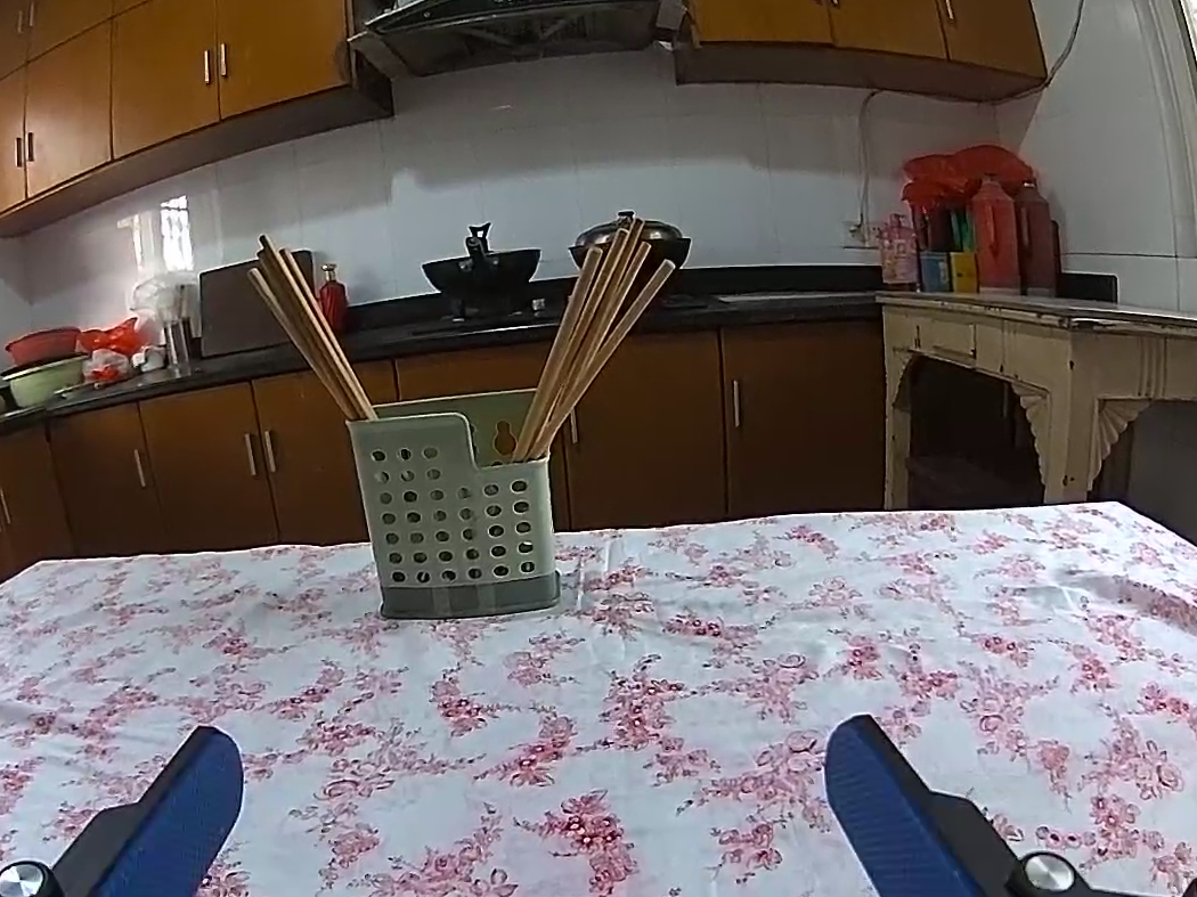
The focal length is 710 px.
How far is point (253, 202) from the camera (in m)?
2.04
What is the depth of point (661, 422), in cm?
160.5
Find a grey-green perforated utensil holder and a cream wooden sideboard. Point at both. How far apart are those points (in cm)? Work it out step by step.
Grey-green perforated utensil holder: at (464, 529), depth ≈ 46.7 cm
Cream wooden sideboard: at (1084, 364), depth ≈ 71.4 cm
Difference across the image ≈ 81.3 cm
Depth difference = 71.4 - 46.7 = 24.7 cm
Distance = √(difference across the image² + depth difference²) = √(81.3² + 24.7²) = 85.0 cm
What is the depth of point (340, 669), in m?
0.43
